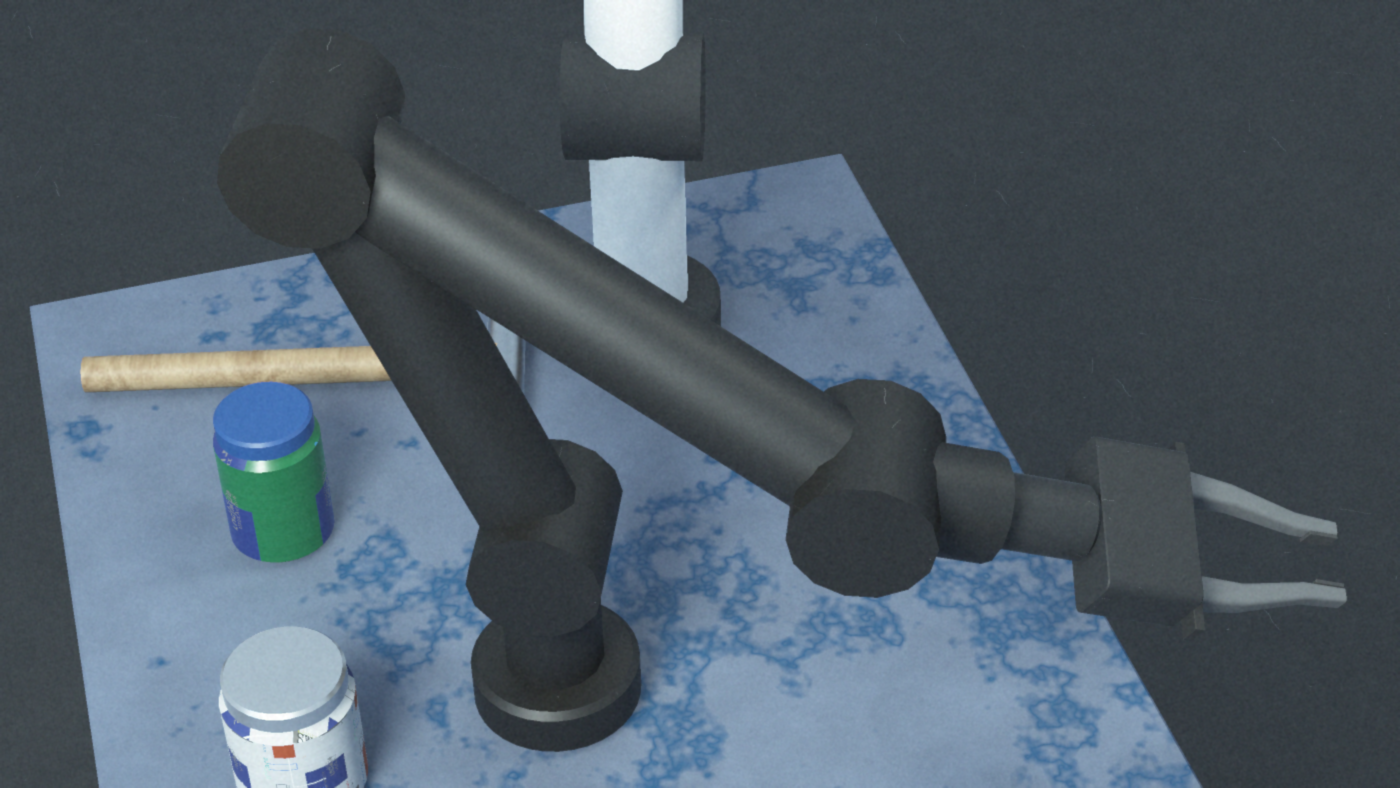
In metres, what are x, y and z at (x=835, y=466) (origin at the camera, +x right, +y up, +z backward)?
(0.068, -0.037, -1.272)

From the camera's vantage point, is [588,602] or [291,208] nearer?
[291,208]

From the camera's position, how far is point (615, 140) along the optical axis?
163.8 cm

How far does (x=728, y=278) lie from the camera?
1.838m

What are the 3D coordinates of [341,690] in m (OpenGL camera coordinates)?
(-0.202, -0.167, -1.421)

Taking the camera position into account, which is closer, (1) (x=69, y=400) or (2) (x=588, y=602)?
(2) (x=588, y=602)

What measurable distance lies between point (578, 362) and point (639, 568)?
1.184ft

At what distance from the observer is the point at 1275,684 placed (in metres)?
2.467

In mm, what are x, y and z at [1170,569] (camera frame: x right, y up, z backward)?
(247, -92, -1327)

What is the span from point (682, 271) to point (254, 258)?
1.360 m

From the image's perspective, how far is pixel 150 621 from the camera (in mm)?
1589

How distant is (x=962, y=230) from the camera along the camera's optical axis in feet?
9.898

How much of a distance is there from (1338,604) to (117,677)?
731 millimetres

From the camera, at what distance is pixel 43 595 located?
258.7cm

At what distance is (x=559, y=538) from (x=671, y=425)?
0.144 metres

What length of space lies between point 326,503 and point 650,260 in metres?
0.279

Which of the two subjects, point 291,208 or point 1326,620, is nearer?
point 291,208

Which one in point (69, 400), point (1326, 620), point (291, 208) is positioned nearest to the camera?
point (291, 208)

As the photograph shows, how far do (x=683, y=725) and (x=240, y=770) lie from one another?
10.39 inches

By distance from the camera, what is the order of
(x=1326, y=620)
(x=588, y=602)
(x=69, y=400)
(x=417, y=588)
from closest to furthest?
(x=588, y=602) → (x=417, y=588) → (x=69, y=400) → (x=1326, y=620)

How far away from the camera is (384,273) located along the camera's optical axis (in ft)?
4.262

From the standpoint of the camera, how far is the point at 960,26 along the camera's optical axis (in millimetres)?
3347

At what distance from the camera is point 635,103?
1.623 metres
